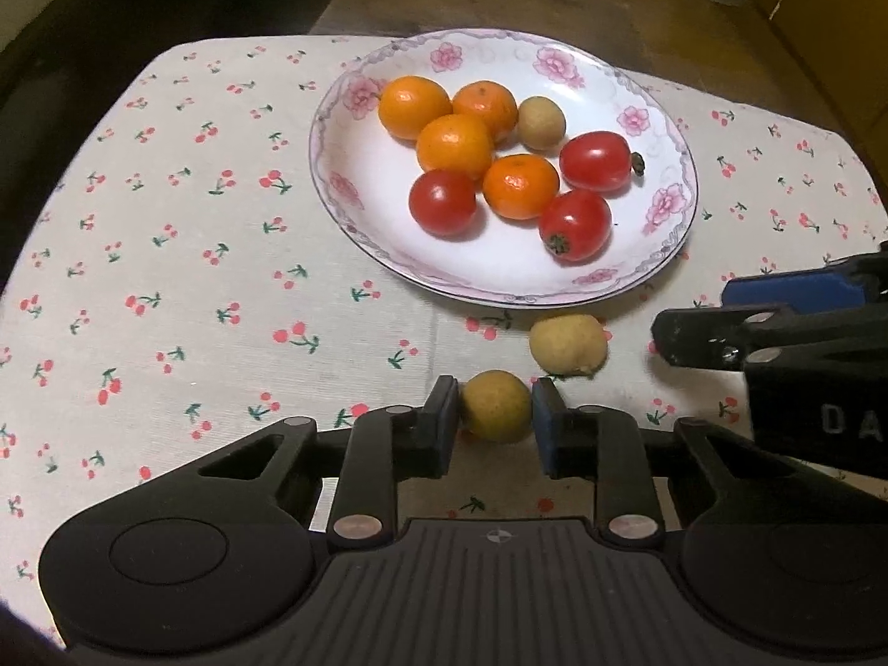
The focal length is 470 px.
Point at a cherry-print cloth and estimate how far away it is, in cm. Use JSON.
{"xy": [188, 248], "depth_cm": 18.8}
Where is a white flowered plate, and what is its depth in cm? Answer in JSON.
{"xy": [388, 248], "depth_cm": 18.0}
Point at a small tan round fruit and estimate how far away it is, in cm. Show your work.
Location: (495, 405)
Edges: (494, 370), (500, 443)
Span in the image = sqrt((500 - 494)**2 + (443 - 370)**2) = 73 px
Actual span ~ 2.4 cm
Distance = focal length * actual span / span in the image = 470 * 2.4 / 73 = 15.5 cm
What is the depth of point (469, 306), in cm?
19.9
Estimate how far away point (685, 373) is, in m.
0.197
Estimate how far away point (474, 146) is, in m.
0.200
